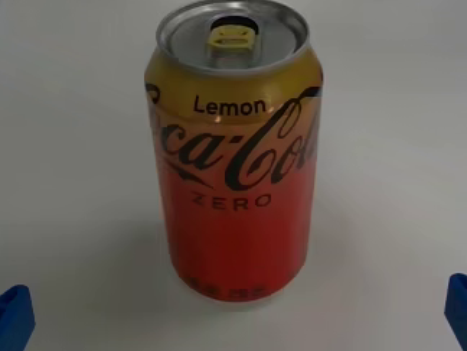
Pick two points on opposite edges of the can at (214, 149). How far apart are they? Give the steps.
Real size: about 6.1 cm
Edge pixels: (154, 149), (316, 149)
Size in pixels = 316 - 154 = 162 px
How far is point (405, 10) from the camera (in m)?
0.476
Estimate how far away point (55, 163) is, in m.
0.323
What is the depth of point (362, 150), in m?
0.334
